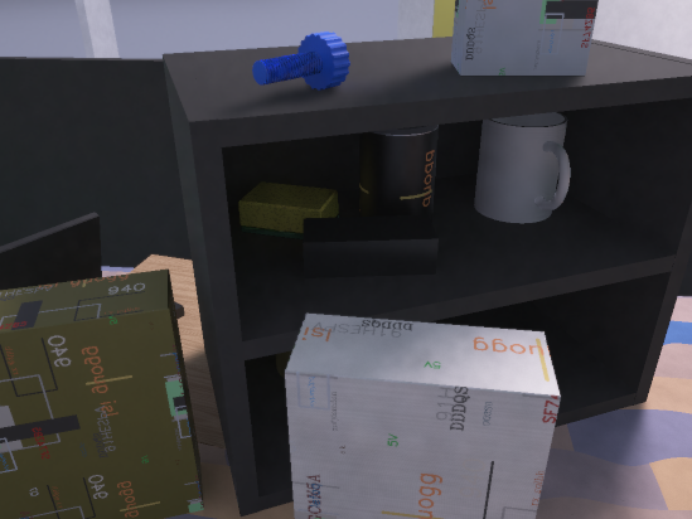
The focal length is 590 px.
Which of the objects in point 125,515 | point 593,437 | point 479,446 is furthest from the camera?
point 593,437

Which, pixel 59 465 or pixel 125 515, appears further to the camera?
pixel 125 515

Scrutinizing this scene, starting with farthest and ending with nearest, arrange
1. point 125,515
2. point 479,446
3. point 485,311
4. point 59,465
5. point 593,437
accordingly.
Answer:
point 485,311
point 593,437
point 125,515
point 59,465
point 479,446

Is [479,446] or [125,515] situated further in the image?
[125,515]

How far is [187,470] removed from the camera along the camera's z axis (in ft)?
1.628

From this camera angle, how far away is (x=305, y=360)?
0.363 m

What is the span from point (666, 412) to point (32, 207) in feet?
3.808

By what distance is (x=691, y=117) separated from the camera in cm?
50.6

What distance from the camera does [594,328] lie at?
0.671m

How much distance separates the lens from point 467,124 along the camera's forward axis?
0.701m

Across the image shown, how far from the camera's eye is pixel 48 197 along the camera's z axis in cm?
118.2

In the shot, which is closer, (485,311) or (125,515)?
(125,515)

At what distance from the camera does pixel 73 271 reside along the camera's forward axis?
0.598 m

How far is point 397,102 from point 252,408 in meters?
0.361

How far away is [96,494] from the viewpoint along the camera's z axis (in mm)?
483

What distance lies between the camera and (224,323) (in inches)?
16.56

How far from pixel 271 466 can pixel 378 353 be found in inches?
9.16

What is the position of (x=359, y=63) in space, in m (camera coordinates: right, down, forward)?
(0.012, -0.170, 0.511)

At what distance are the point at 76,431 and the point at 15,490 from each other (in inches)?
2.82

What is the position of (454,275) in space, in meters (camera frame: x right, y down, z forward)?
(0.094, 0.014, 0.516)

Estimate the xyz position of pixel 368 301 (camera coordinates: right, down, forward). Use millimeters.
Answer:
(18, 34, 480)

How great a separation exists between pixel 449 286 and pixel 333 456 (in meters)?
0.183

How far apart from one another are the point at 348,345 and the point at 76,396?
0.698ft
